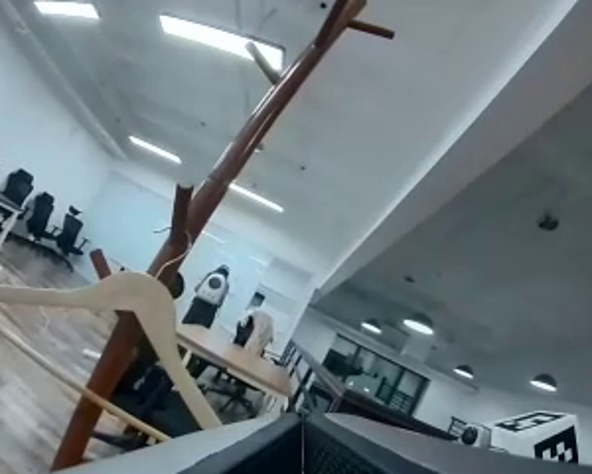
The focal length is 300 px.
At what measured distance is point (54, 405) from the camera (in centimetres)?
132.0

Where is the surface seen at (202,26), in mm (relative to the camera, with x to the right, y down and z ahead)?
(-741, -1709, 2118)

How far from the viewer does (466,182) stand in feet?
4.54

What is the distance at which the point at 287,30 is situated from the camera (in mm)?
2623

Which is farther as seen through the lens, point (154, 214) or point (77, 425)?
point (154, 214)

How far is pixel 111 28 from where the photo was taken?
3344mm

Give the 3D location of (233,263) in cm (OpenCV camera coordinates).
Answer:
(-109.4, 46.1, 515.1)

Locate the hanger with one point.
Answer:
[115, 315]

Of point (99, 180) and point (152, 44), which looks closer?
point (152, 44)

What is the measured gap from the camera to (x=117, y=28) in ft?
10.87

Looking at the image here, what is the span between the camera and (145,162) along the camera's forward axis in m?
5.77

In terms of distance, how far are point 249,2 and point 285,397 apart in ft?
11.21

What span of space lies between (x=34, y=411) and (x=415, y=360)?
5.53 m

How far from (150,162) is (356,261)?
4747 mm

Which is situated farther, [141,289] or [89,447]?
[89,447]

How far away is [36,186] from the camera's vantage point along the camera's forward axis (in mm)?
4682

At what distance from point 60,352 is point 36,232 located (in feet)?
14.00

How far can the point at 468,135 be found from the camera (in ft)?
3.76
